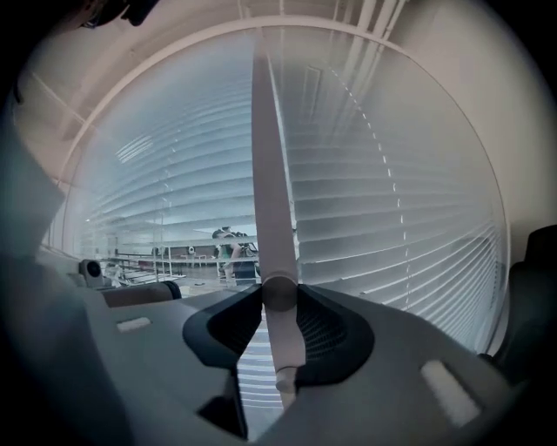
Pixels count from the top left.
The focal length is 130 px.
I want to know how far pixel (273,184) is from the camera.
I'd say 4.8 in.
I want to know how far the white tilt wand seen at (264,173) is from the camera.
I'd say 4.8 in.
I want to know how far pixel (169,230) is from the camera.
I'd say 6.3 in.
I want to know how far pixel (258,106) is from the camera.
I'd say 5.3 in.
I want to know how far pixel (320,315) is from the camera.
I'd say 2.9 in.
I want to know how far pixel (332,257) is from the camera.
I'd say 5.3 in.
